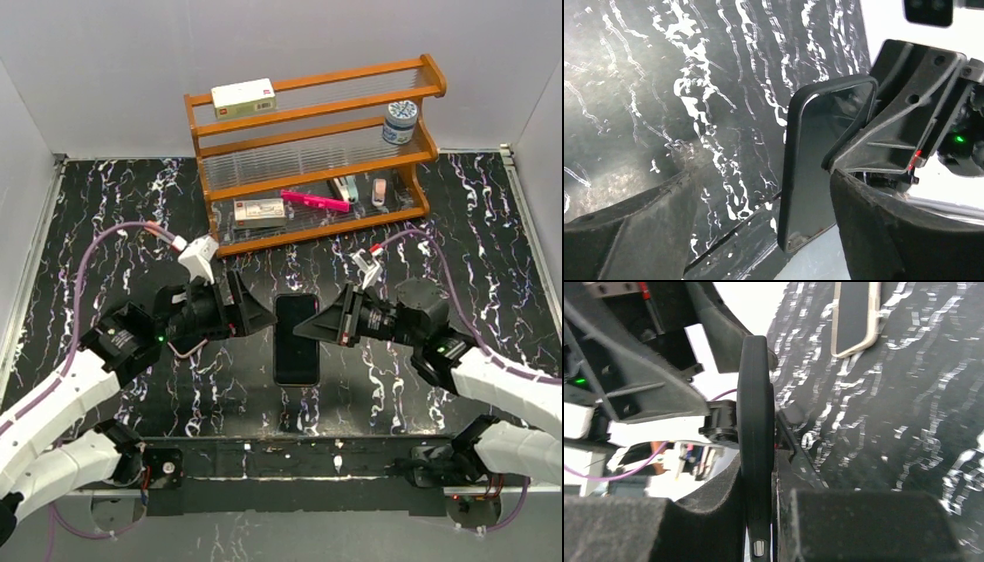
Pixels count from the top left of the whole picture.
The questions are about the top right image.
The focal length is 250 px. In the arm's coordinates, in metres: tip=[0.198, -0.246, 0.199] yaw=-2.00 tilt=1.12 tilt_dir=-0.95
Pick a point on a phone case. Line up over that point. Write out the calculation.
Phone case: at (789, 146)
Spot straight below the gripper: (648, 160)
Offset right in the picture ≈ 0.019 m
Offset up in the picture ≈ 0.016 m
Picture right, in the arm's axes = (cos(yaw), sin(yaw)) = (cos(-2.00), sin(-2.00)) = (-0.416, -0.909)
Picture up, in the arm's axes = (-sin(yaw), cos(yaw)) = (0.909, -0.416)
Move = offset right × picture right + offset up × picture up = 0.019 × (-0.416, -0.909) + 0.016 × (0.909, -0.416) = (0.007, -0.024) m
Target = tip + move = (0.198, -0.246) + (0.007, -0.024) = (0.205, -0.270) m
Distance to move = √(0.007² + (-0.024)²) = 0.025 m
Lined up before the move (within 0.02 m)? 0.025 ≥ 0.02, so no
